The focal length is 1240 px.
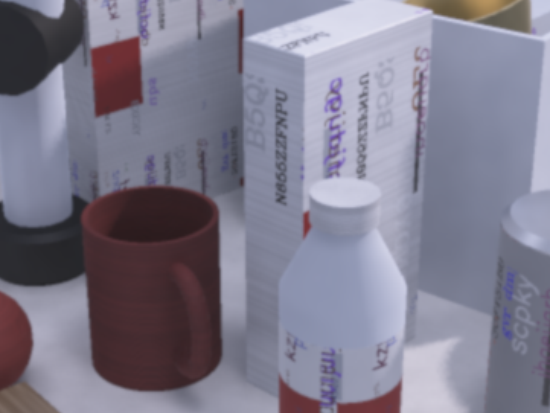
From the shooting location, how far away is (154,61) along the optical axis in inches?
31.10

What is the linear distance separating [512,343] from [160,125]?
0.32m

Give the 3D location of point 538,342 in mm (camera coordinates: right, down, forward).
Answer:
(119, 61, 560)

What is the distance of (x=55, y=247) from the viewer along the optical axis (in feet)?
2.43

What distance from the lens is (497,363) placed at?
0.59m

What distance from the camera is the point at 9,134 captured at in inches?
28.53

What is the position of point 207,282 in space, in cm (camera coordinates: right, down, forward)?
(-3.5, 3.9, 64.3)

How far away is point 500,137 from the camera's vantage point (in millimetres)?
677

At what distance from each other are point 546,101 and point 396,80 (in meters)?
0.10

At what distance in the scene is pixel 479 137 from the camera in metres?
0.69

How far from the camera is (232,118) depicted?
2.801 ft

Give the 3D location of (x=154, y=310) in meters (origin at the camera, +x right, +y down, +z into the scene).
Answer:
(-0.061, 0.052, 0.632)

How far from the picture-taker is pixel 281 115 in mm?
576

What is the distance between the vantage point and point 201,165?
0.85 metres
